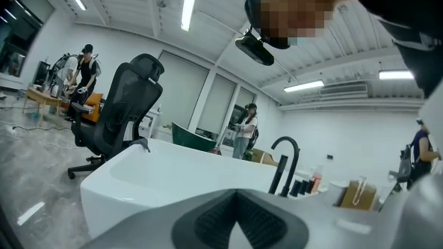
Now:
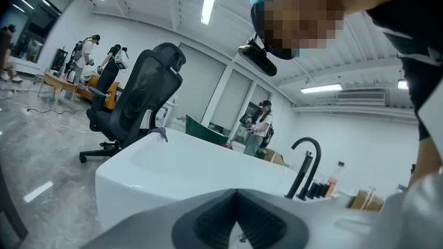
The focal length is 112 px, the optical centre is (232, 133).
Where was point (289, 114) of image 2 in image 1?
[274, 114]
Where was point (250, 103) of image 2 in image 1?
[236, 106]
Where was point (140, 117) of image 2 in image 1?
[123, 129]
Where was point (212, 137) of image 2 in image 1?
[199, 143]
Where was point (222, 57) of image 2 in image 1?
[204, 62]
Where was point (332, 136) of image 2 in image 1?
[318, 131]
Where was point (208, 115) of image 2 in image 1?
[195, 121]
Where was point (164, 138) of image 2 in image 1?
[146, 149]
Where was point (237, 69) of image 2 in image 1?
[221, 73]
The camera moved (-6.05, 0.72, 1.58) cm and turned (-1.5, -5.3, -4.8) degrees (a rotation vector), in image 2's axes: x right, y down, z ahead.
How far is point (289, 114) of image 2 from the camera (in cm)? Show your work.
In image 1: (274, 114)
Lens distortion: small
Corrected for the turn = (274, 114) rotated by (1.5, 5.3, 4.8) degrees = (288, 114)
Parallax in x = 288 − 289 = -1 px, too small to triangulate
Estimated depth ≈ 418.7 cm
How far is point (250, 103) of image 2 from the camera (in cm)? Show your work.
In image 1: (236, 106)
Lens distortion: small
Corrected for the turn = (236, 106) rotated by (1.5, 5.3, 4.8) degrees = (249, 104)
Parallax in x = 249 − 250 = -1 px, too small to triangulate
Estimated depth ≈ 374.3 cm
